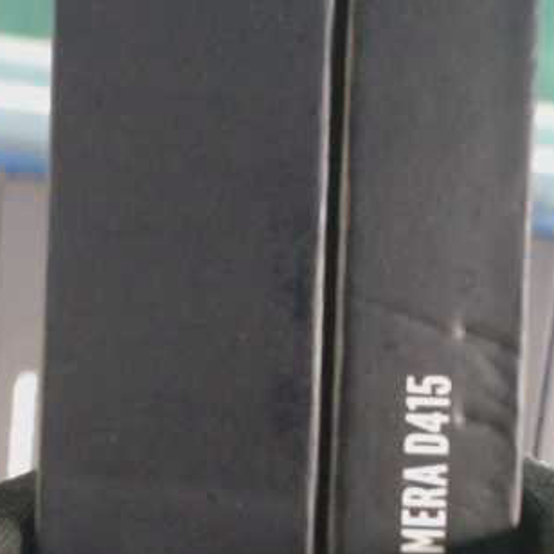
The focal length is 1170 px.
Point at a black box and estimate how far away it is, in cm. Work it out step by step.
Location: (178, 403)
Edges: (44, 391), (319, 400)
Apparent size = √((319 - 44)² + (400 - 391)²) = 275 px
Real size ≈ 2.5 cm
Depth = focal length × real size / apparent size = 1170 × 2.5 / 275 = 10.6 cm
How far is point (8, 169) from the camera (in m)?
0.324
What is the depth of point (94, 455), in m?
0.105
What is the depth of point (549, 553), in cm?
10.7
